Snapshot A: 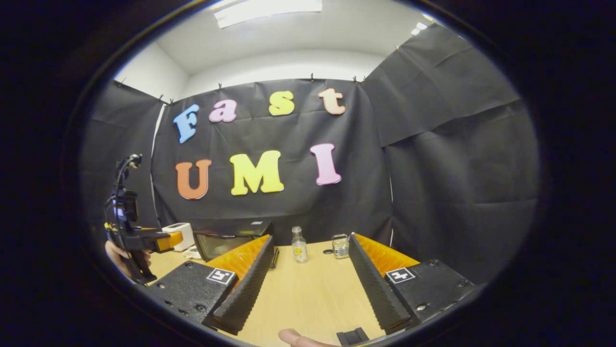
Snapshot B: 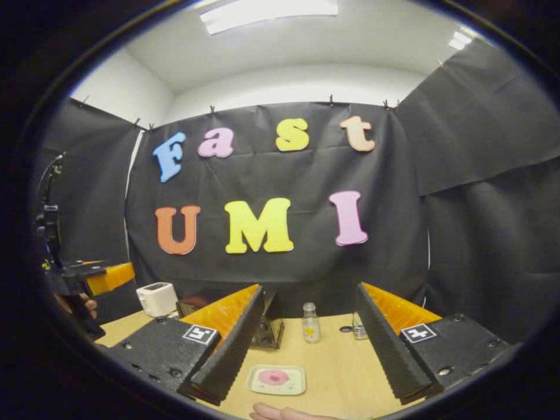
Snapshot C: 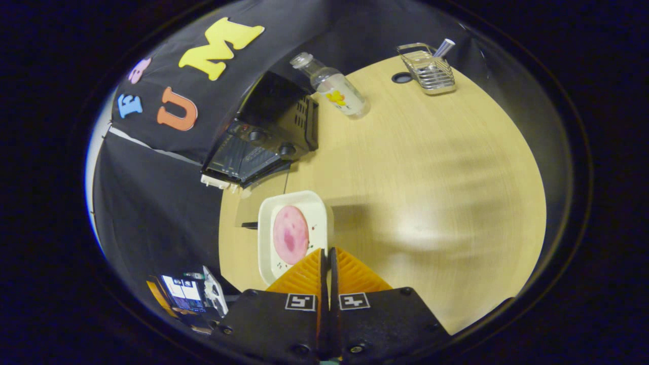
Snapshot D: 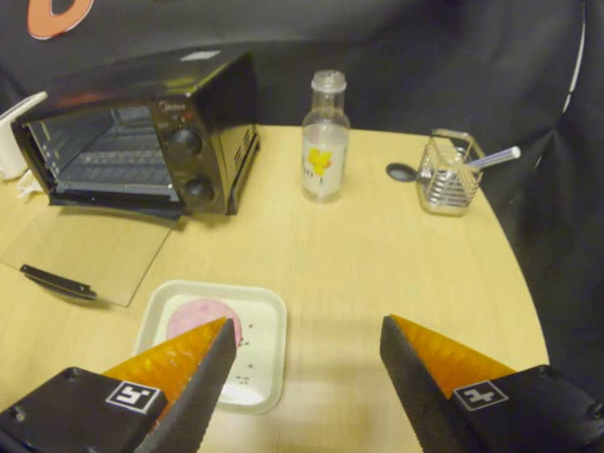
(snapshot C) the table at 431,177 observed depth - 18.8 centimeters.
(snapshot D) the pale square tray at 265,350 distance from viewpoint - 27.7 centimeters.
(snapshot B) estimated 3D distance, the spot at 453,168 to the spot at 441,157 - 11.0 centimeters.
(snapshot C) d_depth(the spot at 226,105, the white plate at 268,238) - 29.0 centimeters.
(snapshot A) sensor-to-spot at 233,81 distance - 102.7 centimeters.
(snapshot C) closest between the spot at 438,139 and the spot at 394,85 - The spot at 438,139.
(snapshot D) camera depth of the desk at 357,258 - 38.4 centimeters.
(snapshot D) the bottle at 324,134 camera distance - 36.5 centimeters.
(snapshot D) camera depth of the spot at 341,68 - 57.7 centimeters.
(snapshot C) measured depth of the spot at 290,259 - 18.3 centimeters.
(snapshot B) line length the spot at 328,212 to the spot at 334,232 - 11.8 centimeters.
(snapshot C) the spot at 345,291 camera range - 7.7 centimeters.
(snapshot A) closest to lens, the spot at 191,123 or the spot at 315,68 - The spot at 191,123.
